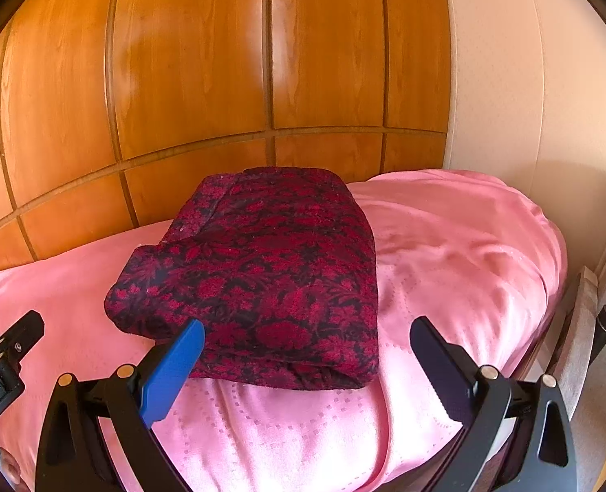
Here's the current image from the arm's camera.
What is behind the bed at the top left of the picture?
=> It is a glossy brown wooden panel divided into sections.
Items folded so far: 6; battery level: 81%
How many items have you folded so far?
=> 6 items
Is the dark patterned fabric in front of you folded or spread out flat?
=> It is folded into a bundle.
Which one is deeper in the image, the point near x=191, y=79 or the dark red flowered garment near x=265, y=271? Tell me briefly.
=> Looks like the point near x=191, y=79.
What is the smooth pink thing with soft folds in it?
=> It is a pink cloth spread like a bed cover.
